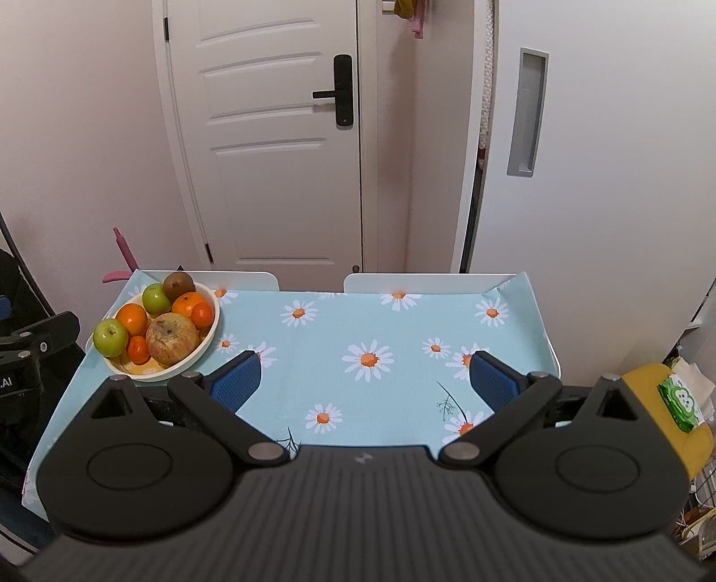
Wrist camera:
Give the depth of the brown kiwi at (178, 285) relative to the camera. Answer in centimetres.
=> Maybe 43.1 cm.
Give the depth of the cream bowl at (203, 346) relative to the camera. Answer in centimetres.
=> Maybe 38.7 cm.
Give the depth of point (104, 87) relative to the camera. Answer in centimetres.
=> Maybe 72.6 cm.
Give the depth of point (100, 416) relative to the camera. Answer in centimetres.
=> Maybe 6.0 cm.
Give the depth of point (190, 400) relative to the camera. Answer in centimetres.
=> Maybe 7.2 cm.
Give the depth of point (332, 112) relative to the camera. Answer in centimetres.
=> Maybe 114.3 cm.
